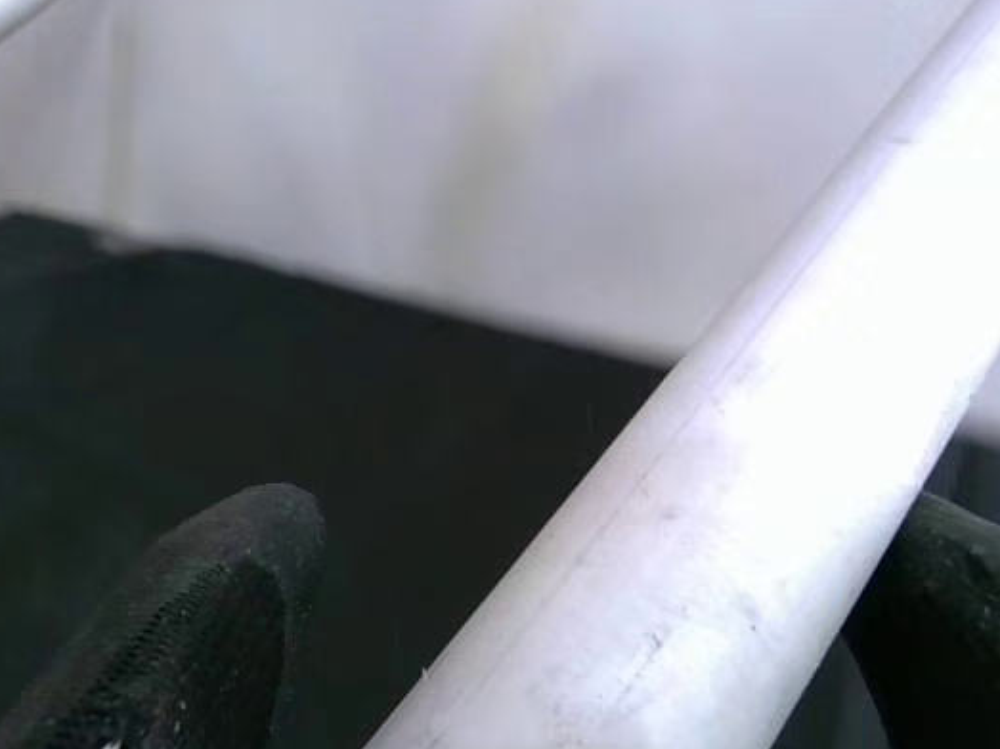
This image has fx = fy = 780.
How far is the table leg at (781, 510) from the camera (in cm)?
8.6
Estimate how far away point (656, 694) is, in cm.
6.9
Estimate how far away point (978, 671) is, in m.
0.069
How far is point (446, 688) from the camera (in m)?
0.077
